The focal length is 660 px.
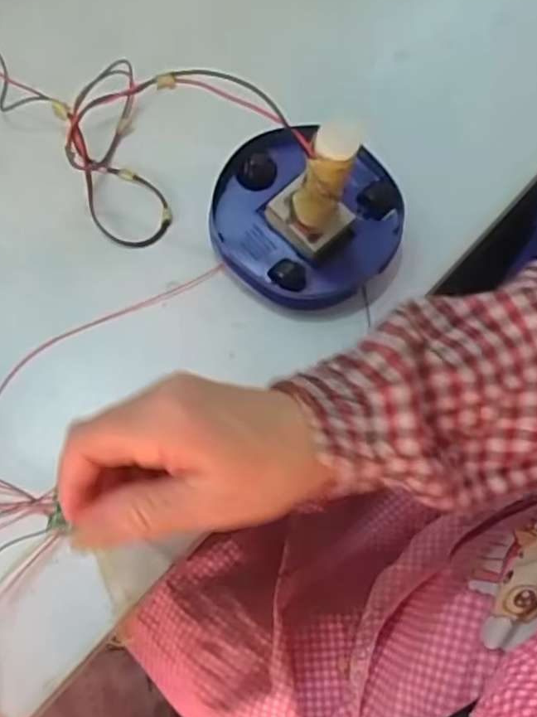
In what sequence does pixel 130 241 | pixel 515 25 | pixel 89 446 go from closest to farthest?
pixel 89 446 < pixel 130 241 < pixel 515 25

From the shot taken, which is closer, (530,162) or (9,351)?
(9,351)

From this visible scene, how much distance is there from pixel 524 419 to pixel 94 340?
233mm

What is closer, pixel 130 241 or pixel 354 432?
pixel 354 432

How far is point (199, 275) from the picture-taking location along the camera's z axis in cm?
40.9

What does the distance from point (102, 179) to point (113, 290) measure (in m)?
0.083

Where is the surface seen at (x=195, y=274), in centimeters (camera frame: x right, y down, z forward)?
(-4.6, -4.9, 40.9)

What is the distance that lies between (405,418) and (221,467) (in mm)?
79

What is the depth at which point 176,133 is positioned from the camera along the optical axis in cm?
45.4

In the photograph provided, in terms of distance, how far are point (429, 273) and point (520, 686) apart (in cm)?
67.1

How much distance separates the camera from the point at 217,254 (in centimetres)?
40.9

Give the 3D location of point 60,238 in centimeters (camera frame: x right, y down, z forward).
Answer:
(-13.2, -7.4, 41.3)

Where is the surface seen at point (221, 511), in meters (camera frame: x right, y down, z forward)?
(-0.020, 0.063, 0.264)

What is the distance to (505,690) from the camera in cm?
27.3

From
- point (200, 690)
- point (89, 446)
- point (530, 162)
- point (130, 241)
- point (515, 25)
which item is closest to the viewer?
point (89, 446)

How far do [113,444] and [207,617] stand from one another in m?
0.283

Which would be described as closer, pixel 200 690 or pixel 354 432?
pixel 354 432

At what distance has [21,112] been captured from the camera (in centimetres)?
44.9

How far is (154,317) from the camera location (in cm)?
39.8

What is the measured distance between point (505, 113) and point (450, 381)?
0.581 meters

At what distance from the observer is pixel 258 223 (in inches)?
16.20

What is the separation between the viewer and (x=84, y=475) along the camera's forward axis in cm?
26.8

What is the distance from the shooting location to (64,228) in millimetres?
417
